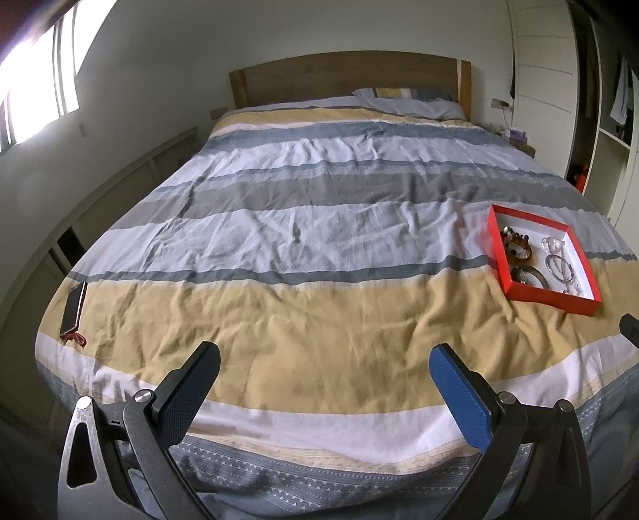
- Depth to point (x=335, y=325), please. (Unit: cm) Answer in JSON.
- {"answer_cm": 27.6}
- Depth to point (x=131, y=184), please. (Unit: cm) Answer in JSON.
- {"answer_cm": 113.0}
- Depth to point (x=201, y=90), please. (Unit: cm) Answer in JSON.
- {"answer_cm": 144.2}
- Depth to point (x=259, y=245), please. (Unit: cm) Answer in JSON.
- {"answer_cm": 40.8}
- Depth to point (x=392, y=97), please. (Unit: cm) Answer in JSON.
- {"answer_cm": 133.8}
